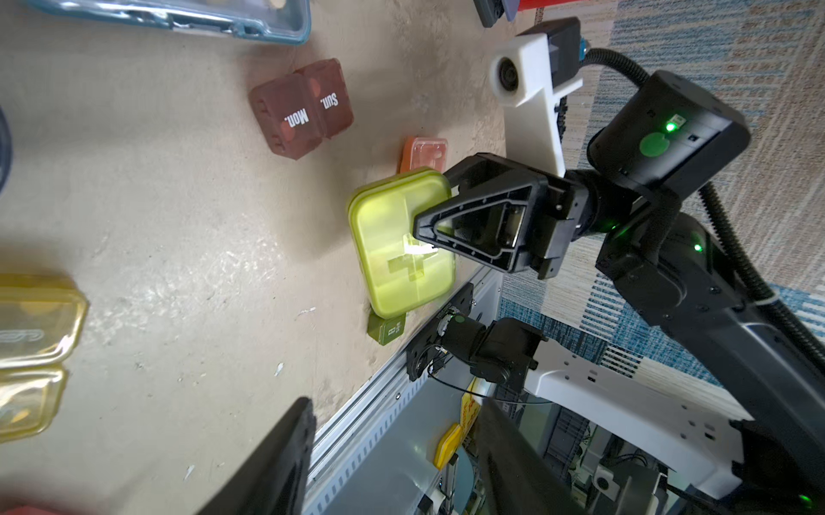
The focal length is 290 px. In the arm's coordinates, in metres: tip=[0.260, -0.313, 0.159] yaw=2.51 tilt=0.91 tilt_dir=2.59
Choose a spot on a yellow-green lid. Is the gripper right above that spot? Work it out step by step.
Yellow-green lid: at (408, 269)
Spot straight below the gripper: (218, 280)
Error right in the picture ≈ 0.095 m
Error up in the picture ≈ -0.009 m (as if seen from straight overhead; perspective puts the point's pixel above the landing spot)
Picture right, in the arm's axes = (cos(yaw), sin(yaw)) = (cos(2.51), sin(2.51)) = (-0.807, 0.590)
Picture up, in the arm's axes = (-sin(yaw), cos(yaw)) = (-0.590, -0.807)
Move = error right × picture right + error up × picture up = 0.095 × (-0.807, 0.590) + (-0.009) × (-0.590, -0.807) = (-0.071, 0.063) m
Goal = tip + move = (0.260, -0.313) + (-0.071, 0.063) = (0.189, -0.250) m
Distance to move = √((-0.071)² + 0.063²) = 0.095 m
Lined up (within 0.02 m)? 0.095 ≥ 0.02, so no
